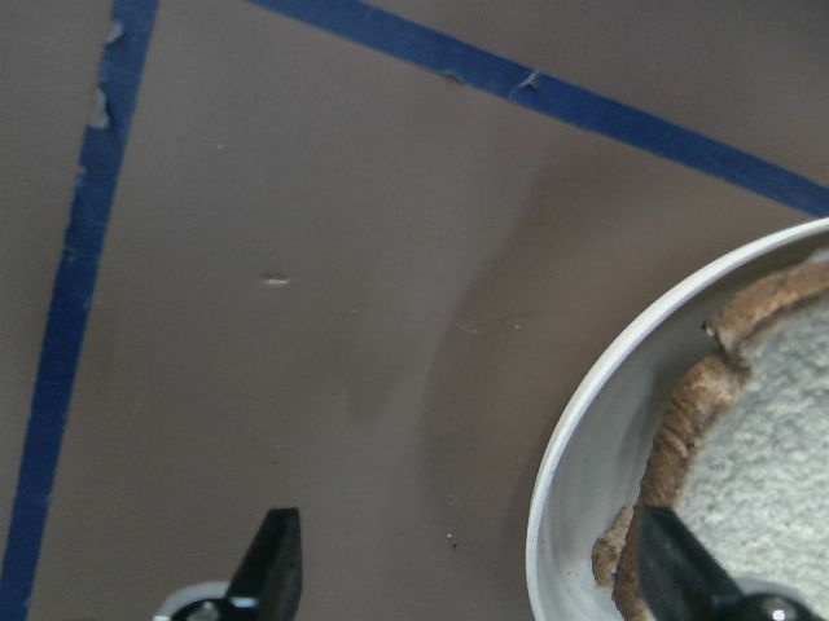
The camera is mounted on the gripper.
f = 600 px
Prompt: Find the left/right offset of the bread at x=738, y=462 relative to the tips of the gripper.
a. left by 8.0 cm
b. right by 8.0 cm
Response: b

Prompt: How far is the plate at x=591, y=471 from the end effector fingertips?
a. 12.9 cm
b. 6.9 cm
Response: b

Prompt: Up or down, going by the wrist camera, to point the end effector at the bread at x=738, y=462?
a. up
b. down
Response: a

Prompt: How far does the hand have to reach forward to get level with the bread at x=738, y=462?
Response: 1.5 cm.

